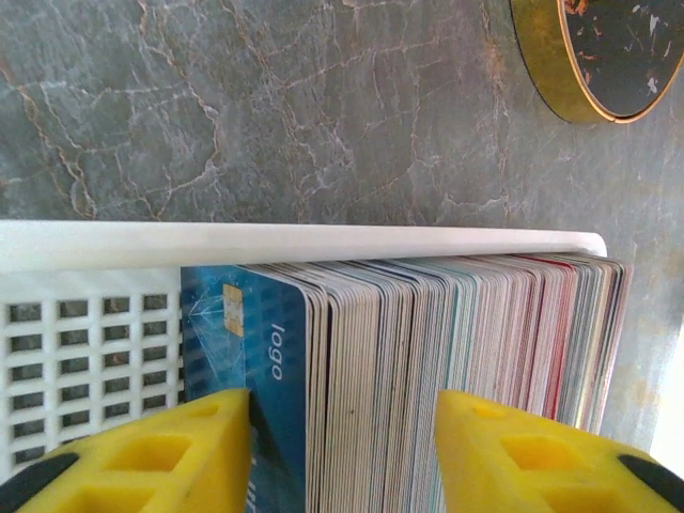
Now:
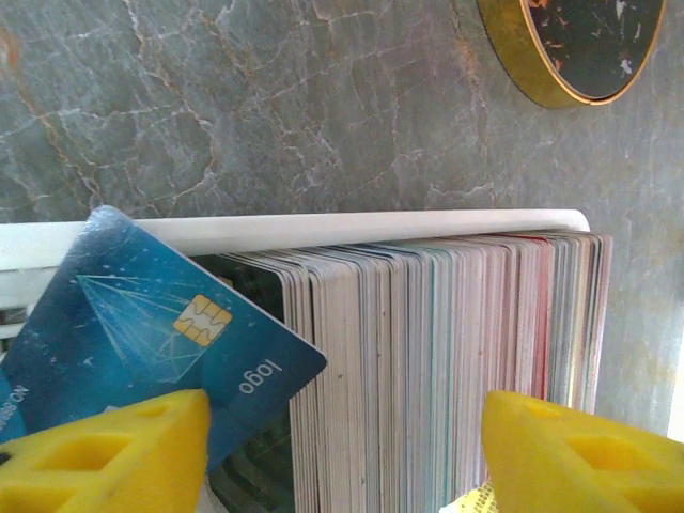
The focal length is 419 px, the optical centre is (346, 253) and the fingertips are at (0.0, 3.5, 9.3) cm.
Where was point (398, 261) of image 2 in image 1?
[422, 285]
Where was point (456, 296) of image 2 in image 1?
[477, 324]
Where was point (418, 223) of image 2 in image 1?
[438, 241]
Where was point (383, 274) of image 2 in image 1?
[406, 299]
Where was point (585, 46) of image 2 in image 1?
[616, 60]
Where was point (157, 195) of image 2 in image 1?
[150, 187]
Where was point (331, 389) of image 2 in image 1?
[342, 426]
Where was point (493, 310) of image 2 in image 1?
[512, 340]
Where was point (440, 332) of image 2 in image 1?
[458, 363]
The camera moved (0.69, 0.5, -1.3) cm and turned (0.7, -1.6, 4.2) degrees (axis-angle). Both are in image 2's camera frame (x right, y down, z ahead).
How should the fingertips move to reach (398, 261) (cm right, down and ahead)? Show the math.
Same point in image 1: (422, 285)
Lens distortion: small
Without the rotation = (422, 285) rotated by (-0.7, 1.6, -4.2) degrees = (437, 284)
Parallax in x = 437 - 398 = 39 px
Pixels from centre = 437 - 346 = 91 px
Depth = (focal length * move right - pixels from centre * move ahead) / parallax = (419 * 0.69 - 91 * (-1.3)) / 39 = (289.11 - (-118.3)) / 39 = 407.41 / 39 = 10.4 cm
Right of the camera = (x - centre x) * depth / focal length = (398 - 346) * 10.4 / 419 = 1.3 cm
Down from the camera = (y - centre y) * depth / focal length = (261 - 253) * 10.4 / 419 = 0.2 cm
Offset = (right, down, depth) - fingertips = (1.3, 0.2, 10.4) - (0.0, 3.5, 9.3) = (1.3, -3.3, 1.1) cm
If I closed now, would that point be between the fingertips? no
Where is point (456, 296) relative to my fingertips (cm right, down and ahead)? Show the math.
Same point in image 1: (477, 324)
Lens distortion: small
Without the rotation = (477, 324) rotated by (-0.7, 1.6, -4.2) degrees = (495, 320)
Parallax in x = 495 - 456 = 39 px
Pixels from centre = 495 - 346 = 149 px
Depth = (focal length * move right - pixels from centre * move ahead) / parallax = (419 * 0.69 - 149 * (-1.3)) / 39 = (289.11 - (-193.7)) / 39 = 482.81 / 39 = 12.4 cm
Right of the camera = (x - centre x) * depth / focal length = (456 - 346) * 12.4 / 419 = 3.3 cm
Down from the camera = (y - centre y) * depth / focal length = (296 - 253) * 12.4 / 419 = 1.3 cm
Offset = (right, down, depth) - fingertips = (3.3, 1.3, 12.4) - (0.0, 3.5, 9.3) = (3.3, -2.2, 3.1) cm
If I closed now, would that point be between the fingertips? no
